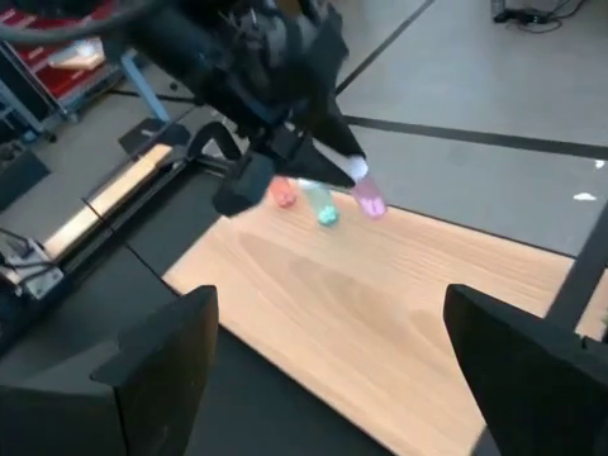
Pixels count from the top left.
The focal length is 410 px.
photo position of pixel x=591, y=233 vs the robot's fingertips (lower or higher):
higher
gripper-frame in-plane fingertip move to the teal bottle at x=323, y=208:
right 1.0 inches; down 3.1 inches
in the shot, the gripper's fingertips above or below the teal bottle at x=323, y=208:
below
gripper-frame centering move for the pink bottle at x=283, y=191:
left 0.8 inches; down 2.9 inches
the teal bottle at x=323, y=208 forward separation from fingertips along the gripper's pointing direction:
13.1 inches
